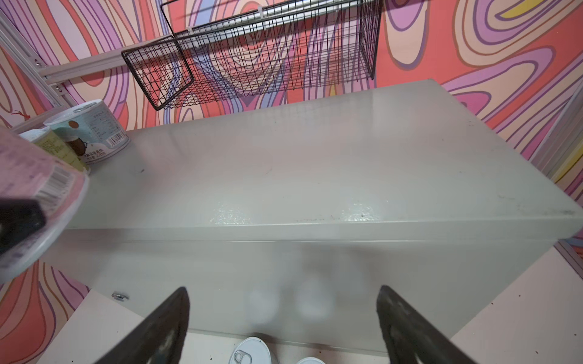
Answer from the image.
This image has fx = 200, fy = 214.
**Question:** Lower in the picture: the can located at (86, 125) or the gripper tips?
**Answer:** the gripper tips

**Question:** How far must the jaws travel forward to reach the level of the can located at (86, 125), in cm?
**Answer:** 22.5 cm

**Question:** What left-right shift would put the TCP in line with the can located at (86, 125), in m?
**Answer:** left by 0.263 m

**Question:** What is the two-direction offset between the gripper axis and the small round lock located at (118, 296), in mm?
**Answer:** left by 265 mm; down by 226 mm

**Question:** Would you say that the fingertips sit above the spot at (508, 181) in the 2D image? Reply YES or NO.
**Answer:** NO

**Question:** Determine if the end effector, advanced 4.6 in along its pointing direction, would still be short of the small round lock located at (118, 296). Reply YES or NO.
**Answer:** YES

